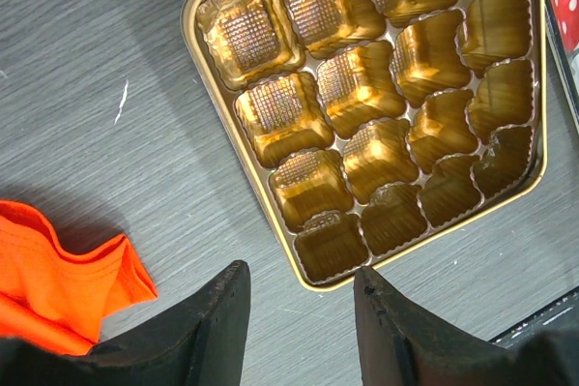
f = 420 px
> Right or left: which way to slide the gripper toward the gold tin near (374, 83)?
Right.
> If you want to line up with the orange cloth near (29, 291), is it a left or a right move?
Left.
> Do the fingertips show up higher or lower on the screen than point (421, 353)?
Higher.
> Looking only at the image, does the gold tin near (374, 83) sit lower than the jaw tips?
No.
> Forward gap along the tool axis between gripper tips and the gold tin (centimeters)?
Roughly 13.8cm.
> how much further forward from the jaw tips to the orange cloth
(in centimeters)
Roughly 4.2cm.
